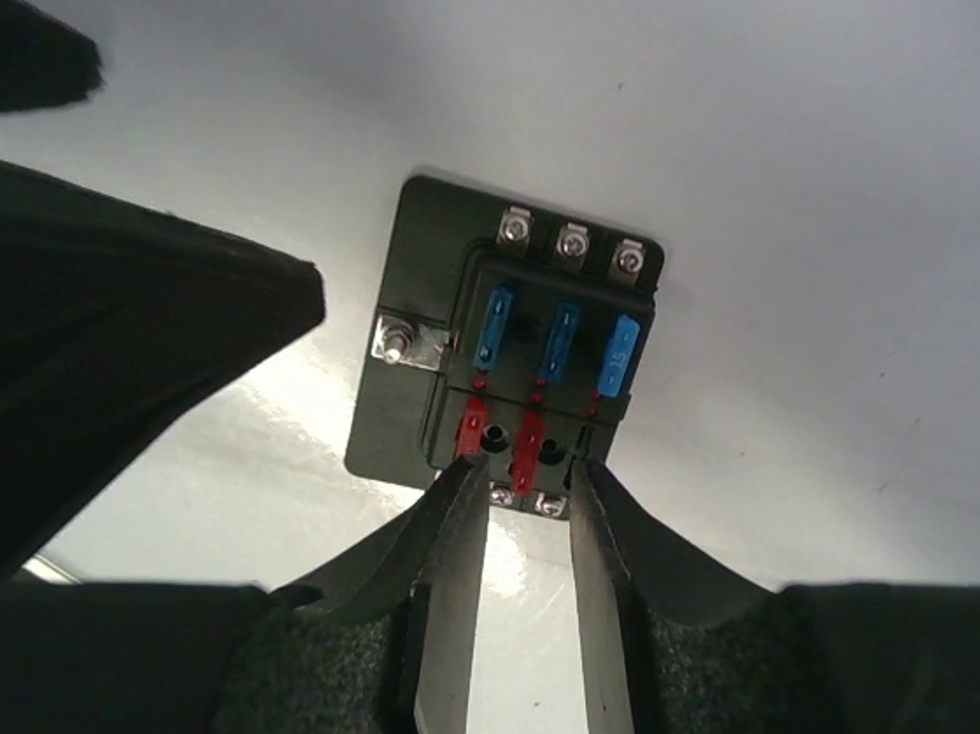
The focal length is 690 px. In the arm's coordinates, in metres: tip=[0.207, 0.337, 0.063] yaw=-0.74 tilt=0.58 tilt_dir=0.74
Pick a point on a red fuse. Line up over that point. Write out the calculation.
Red fuse: pixel (526, 449)
Where the gripper would land: (513, 418)
Offset right in the picture: about 0.003 m
Offset up in the picture: about -0.008 m
Picture right, in the arm's axes = (cos(yaw), sin(yaw)) = (cos(-0.74), sin(-0.74)) = (0.738, -0.674)
Picture up, in the arm's axes = (-sin(yaw), cos(yaw)) = (0.674, 0.738)
Move = offset right * picture right + offset up * picture up = 0.003 * (0.738, -0.674) + (-0.008) * (0.674, 0.738) = (-0.003, -0.008) m
Goal = tip + move = (0.207, 0.337) + (-0.003, -0.008) = (0.204, 0.329) m
Length of the move = sqrt((-0.003)^2 + (-0.008)^2) = 0.009 m
Already lined up (within 0.02 m)? 0.009 < 0.02, so yes
